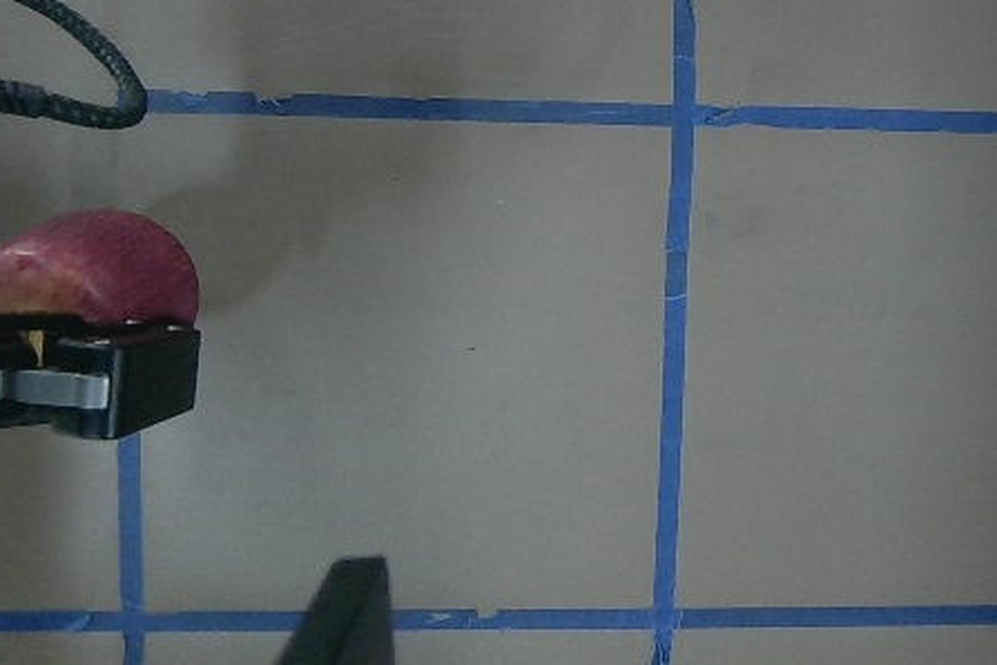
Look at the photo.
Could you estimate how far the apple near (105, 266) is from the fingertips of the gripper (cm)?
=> Something like 28.7 centimeters.
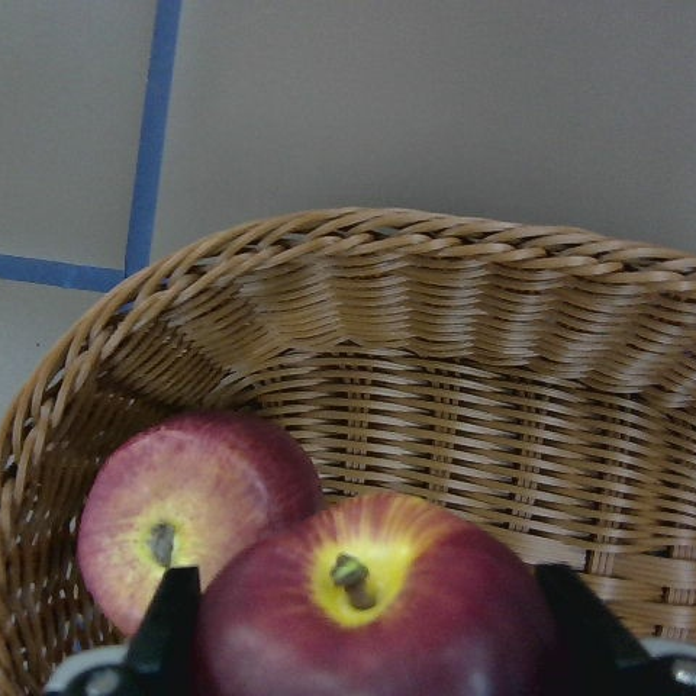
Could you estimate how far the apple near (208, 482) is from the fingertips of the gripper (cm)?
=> Something like 5.8 centimeters.
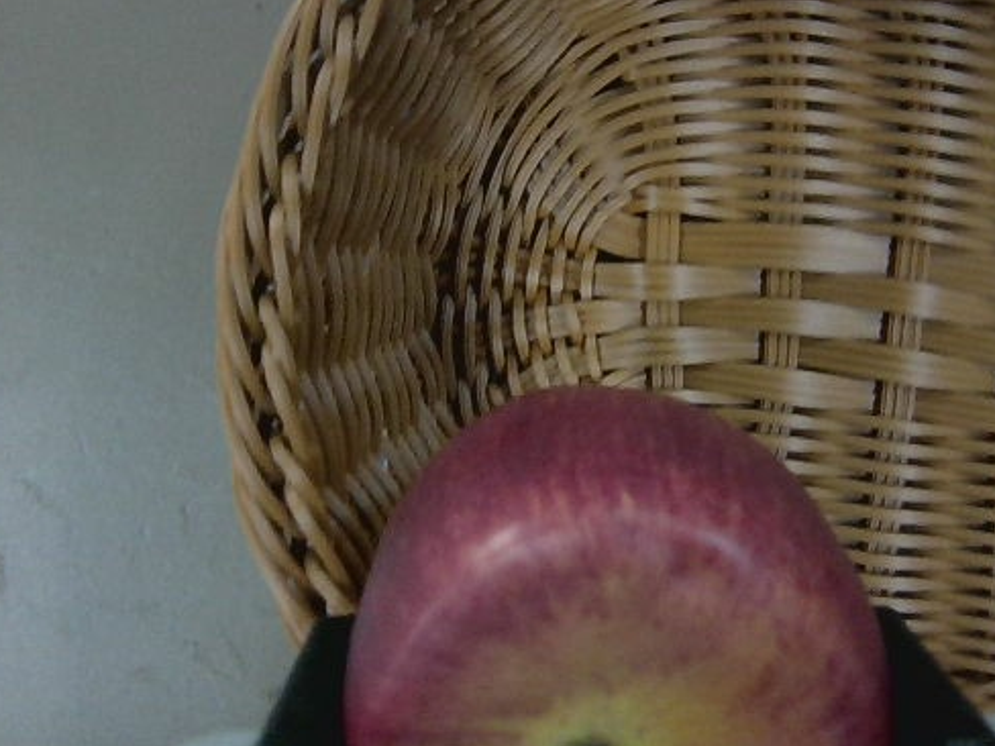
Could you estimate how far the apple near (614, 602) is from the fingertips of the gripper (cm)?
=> Something like 5.1 centimeters.
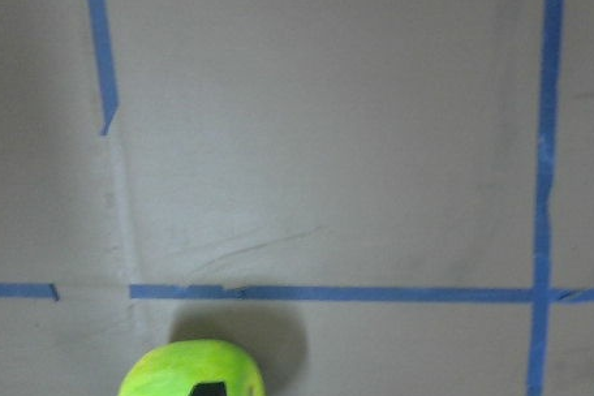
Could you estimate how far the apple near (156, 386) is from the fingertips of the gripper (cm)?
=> Something like 20.4 centimeters.
